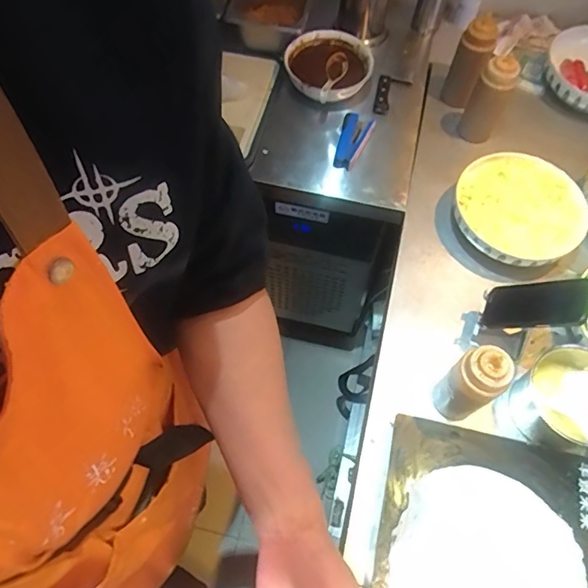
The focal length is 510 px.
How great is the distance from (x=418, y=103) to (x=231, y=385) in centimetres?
80.7

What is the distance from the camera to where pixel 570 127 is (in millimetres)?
1046

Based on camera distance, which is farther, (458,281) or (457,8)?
(457,8)

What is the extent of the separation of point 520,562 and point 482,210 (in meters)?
0.540

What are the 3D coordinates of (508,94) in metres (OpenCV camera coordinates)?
(0.469, -0.436, 1.113)

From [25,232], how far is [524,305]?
2.202 ft

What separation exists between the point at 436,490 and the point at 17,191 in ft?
2.089

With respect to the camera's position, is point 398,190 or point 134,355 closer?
point 134,355

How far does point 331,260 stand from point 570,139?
55.0 cm

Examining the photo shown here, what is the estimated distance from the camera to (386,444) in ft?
2.413

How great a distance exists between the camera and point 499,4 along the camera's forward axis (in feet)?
3.818

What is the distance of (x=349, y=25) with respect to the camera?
1.097 m

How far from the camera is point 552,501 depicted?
68.6 cm

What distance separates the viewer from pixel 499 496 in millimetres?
685

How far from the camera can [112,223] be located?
277 mm

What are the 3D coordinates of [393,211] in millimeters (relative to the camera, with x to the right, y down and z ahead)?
(182, -152, 931)

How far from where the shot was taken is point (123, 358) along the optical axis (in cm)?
33.7

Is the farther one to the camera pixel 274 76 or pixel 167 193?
pixel 274 76

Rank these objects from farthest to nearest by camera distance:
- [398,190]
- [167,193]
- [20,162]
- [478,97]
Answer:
[478,97]
[398,190]
[167,193]
[20,162]

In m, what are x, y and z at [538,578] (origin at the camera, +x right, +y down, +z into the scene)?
(0.312, 0.363, 0.648)

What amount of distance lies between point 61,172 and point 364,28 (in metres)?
1.019

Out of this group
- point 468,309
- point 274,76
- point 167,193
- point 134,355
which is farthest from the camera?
point 274,76

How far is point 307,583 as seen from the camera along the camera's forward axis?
1.418ft
